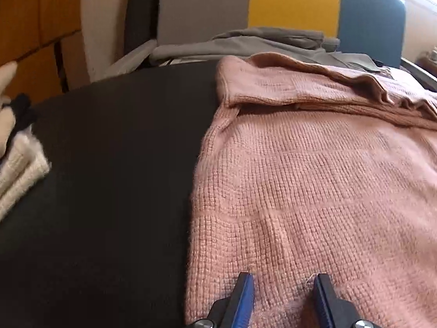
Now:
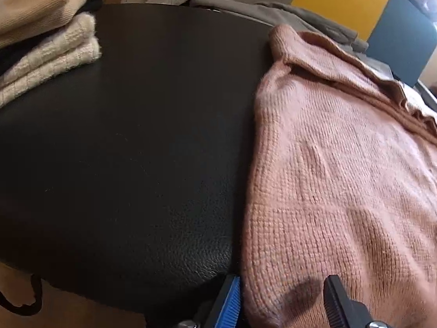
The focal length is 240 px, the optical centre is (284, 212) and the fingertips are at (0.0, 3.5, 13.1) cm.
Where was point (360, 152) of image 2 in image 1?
[337, 192]
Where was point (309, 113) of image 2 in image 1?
[264, 163]
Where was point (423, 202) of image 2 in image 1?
[435, 228]
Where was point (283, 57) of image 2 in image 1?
[223, 101]
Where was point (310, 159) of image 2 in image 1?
[264, 239]
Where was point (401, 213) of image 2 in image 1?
[405, 261]
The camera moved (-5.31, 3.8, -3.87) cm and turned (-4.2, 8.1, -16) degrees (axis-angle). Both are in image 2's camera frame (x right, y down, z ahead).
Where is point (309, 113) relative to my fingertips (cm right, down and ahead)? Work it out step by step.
Same point in image 1: (264, 163)
Lens distortion: small
Without the rotation = (264, 163) rotated by (4.2, -8.1, 16) degrees = (246, 135)
Parallax in x = 246 - 309 = -63 px
Pixels from centre = 246 - 284 = -38 px
Depth = (focal length · move right - pixels from centre · move ahead) / parallax = (240 · (-5.31) - (-38) · (-3.87)) / (-63) = (-1274.4 - 147.06) / (-63) = -1421.46 / (-63) = 22.6 cm
Right of the camera ≈ 2.6 cm
Down from the camera ≈ -9.9 cm
From the fingertips = (right, down, depth) - fingertips = (2.6, -9.9, 22.6) - (0.0, 3.5, 13.1) = (2.6, -13.4, 9.5) cm
Between the fingers? no
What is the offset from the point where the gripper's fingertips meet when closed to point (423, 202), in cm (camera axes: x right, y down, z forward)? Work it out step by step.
Same point in image 1: (435, 228)
Lens distortion: too large to triangulate
Depth by eye ≈ 21.0 cm
Right of the camera ≈ 13.9 cm
Down from the camera ≈ -1.1 cm
From the fingertips = (right, down, depth) - fingertips = (13.9, -1.1, 21.0) - (0.0, 3.5, 13.1) = (13.9, -4.6, 7.9) cm
Between the fingers? no
